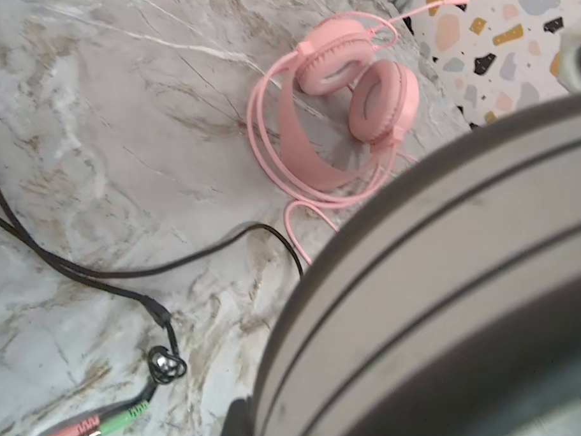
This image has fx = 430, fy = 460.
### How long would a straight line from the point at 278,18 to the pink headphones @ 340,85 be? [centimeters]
13.4 cm

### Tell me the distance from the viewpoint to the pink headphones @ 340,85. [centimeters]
56.5 cm

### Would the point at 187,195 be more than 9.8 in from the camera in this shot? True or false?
True

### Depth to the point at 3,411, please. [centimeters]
27.3 cm

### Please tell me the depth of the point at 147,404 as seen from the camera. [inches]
12.5 in

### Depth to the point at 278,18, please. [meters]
0.592 m

